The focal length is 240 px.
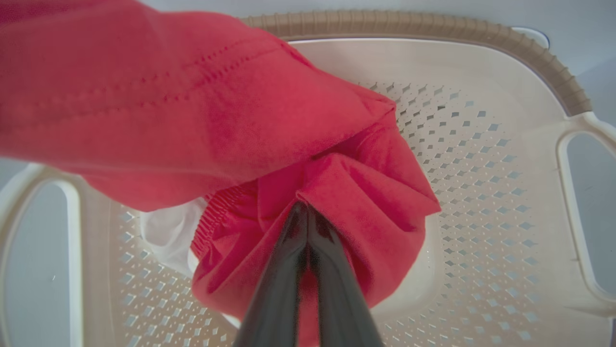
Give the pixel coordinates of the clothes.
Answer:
[201,111]

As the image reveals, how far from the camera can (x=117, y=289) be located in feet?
0.547

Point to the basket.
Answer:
(485, 158)

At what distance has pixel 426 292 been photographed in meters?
0.205
